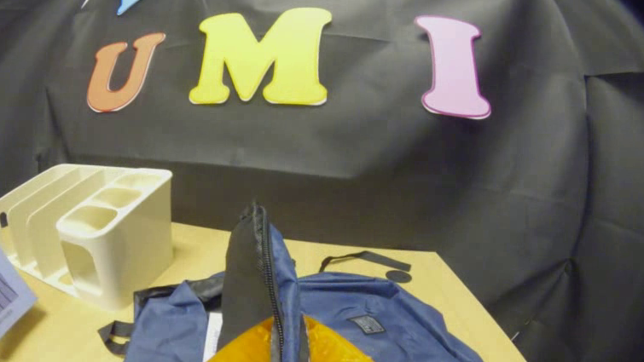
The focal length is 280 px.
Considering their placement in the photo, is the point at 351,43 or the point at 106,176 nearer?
the point at 106,176

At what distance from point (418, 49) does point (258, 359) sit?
0.678 meters

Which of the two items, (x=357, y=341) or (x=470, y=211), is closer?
(x=357, y=341)

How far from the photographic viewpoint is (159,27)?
63.3 cm

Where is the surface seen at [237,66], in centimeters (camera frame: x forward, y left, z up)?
(61.4, 19.3, 32.7)

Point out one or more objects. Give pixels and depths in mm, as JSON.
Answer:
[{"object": "bookshelf", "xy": [105, 229], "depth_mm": 260}, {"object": "blue schoolbag", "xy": [394, 331], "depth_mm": 277}, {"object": "bag strap", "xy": [365, 256], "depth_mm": 589}]

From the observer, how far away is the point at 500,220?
0.578 meters

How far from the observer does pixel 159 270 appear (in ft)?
1.305

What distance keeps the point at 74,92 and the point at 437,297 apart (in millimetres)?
1269

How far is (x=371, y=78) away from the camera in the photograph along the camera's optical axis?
1.891 feet

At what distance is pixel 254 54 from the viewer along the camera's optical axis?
60.7 cm

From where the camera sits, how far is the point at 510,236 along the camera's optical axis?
0.574 meters

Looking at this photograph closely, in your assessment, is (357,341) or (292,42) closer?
(357,341)

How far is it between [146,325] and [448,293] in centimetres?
50.6

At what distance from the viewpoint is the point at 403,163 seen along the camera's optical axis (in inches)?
23.29

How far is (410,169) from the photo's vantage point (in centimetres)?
59.4

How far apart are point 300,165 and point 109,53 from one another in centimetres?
79.0

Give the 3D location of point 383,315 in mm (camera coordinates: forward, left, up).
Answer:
(309, -83, -187)
